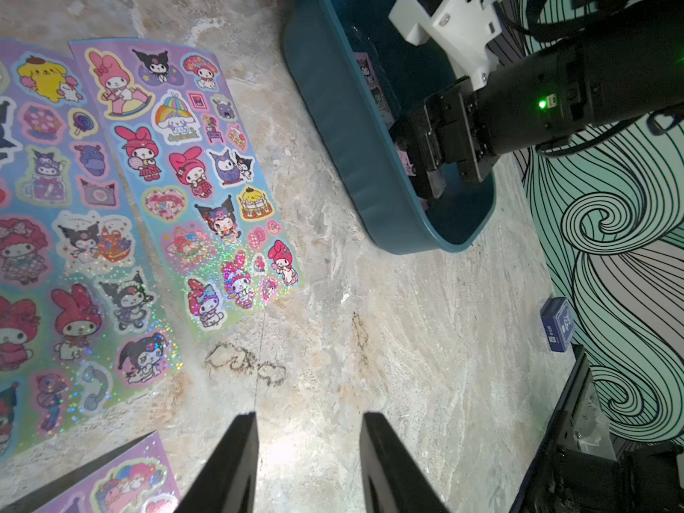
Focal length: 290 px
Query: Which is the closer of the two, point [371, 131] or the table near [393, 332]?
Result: Point [371, 131].
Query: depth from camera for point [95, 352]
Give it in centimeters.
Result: Roughly 12.5 cm.
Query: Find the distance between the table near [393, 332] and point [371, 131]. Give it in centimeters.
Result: Roughly 16.5 cm.
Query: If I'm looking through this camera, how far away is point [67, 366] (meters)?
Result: Roughly 0.116 m.
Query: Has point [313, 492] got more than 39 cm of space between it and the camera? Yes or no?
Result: No.
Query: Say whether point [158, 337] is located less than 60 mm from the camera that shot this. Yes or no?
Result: No.
